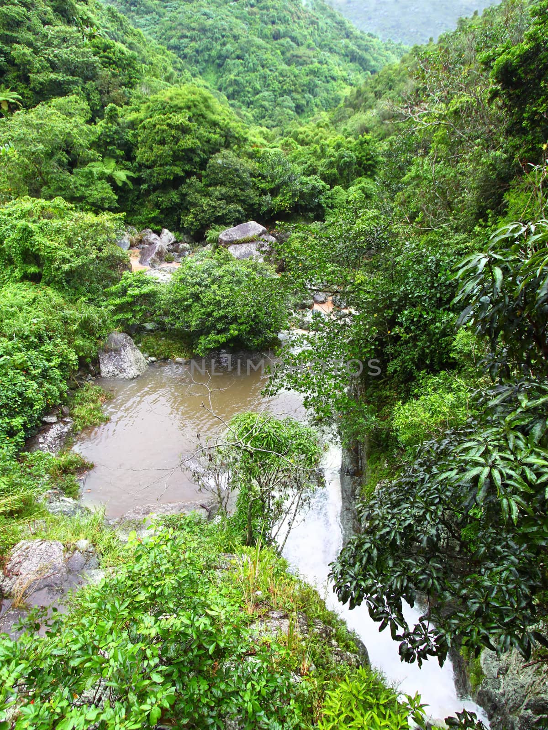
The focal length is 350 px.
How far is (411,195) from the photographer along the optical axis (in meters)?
10.7

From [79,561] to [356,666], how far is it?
330cm

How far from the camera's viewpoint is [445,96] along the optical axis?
1026 centimetres

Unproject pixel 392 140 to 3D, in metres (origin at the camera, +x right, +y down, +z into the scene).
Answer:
(4.96, -9.38, 14.67)

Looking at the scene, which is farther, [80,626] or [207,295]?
[207,295]

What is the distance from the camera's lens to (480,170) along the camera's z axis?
257 inches

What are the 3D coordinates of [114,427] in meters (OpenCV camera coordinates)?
(-3.63, 1.42, 8.01)

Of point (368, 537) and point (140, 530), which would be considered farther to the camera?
point (140, 530)

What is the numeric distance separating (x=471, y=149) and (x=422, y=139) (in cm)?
503

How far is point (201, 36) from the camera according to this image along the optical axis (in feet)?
118

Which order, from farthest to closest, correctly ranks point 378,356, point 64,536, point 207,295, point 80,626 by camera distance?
1. point 207,295
2. point 378,356
3. point 64,536
4. point 80,626

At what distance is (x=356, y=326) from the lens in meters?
5.66

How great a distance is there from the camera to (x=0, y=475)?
5.29 m

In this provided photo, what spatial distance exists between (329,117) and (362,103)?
10.5 feet

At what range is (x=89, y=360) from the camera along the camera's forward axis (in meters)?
9.46

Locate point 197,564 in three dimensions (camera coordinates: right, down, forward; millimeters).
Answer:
(-497, 1291, 2273)

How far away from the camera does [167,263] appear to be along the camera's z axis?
15219 millimetres

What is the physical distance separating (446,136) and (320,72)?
38978 millimetres

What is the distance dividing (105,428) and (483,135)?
1053 centimetres

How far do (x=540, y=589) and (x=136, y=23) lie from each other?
51.8m

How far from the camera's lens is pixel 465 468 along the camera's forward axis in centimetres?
203

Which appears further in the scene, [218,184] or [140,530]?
[218,184]

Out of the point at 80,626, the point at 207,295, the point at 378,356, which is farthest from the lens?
the point at 207,295
